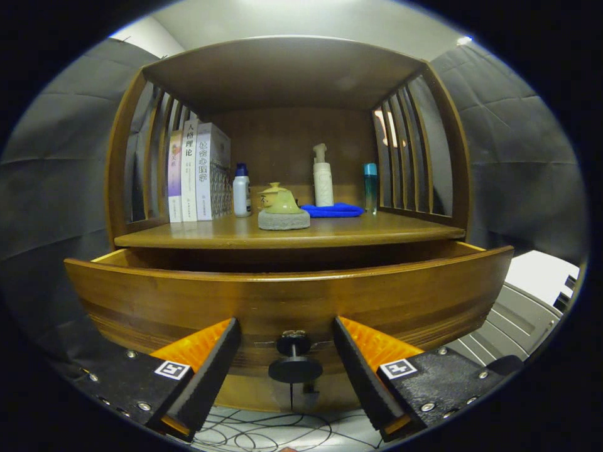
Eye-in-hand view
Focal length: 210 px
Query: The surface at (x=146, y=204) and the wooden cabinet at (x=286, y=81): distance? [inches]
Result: 17.1
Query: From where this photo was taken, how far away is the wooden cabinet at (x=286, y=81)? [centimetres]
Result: 36.5
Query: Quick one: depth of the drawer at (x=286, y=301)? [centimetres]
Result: 13.9
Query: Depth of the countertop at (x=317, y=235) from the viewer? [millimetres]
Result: 240
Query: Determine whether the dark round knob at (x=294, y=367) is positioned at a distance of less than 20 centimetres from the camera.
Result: Yes.
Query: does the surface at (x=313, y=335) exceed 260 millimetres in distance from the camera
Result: No.
